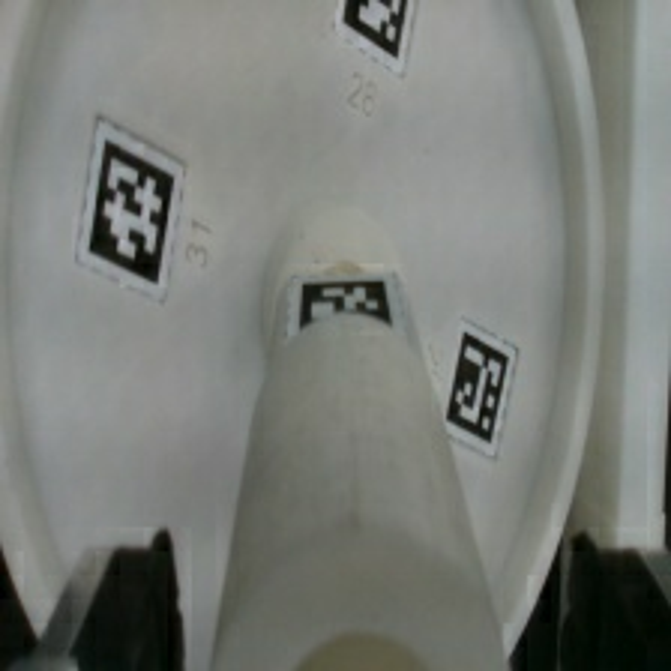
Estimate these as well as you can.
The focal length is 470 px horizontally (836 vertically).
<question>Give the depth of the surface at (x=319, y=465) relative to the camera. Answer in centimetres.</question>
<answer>6.8 cm</answer>
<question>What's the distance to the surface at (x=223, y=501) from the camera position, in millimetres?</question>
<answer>161 mm</answer>
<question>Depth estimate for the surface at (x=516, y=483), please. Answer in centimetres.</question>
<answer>18.8 cm</answer>
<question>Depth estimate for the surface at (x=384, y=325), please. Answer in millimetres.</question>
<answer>97 mm</answer>
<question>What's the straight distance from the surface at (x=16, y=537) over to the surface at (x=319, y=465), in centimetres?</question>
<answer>11.6 cm</answer>
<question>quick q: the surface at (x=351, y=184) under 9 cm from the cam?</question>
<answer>No</answer>
